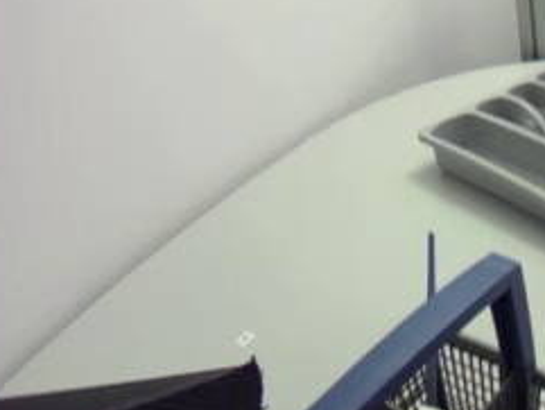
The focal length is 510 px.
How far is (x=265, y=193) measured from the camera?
0.765 metres

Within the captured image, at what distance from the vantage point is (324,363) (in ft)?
1.518

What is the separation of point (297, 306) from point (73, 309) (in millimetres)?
355

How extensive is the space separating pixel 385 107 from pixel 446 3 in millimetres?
357

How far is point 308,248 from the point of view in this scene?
2.025ft

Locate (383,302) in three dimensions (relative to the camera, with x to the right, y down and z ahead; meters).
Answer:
(0.110, 0.098, 0.499)

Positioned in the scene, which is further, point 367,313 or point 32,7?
point 32,7

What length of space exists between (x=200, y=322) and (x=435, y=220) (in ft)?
0.977

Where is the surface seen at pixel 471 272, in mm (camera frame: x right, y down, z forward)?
(83, 28, 202)

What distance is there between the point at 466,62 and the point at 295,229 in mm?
720

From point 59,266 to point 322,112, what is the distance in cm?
50.9

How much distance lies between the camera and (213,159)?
79.2cm

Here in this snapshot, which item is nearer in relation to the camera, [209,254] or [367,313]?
[367,313]

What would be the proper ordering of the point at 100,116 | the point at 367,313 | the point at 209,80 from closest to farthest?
the point at 367,313, the point at 100,116, the point at 209,80

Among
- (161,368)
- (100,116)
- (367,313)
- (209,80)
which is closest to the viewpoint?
(367,313)

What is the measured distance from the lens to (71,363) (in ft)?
1.971

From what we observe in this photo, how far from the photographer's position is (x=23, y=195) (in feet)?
2.037

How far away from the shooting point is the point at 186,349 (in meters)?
0.547

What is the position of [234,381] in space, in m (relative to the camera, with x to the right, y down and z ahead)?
(-0.008, 0.032, 0.092)

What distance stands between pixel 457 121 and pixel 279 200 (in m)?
0.272

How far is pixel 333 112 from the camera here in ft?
3.012

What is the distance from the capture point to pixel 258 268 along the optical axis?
2.029 feet
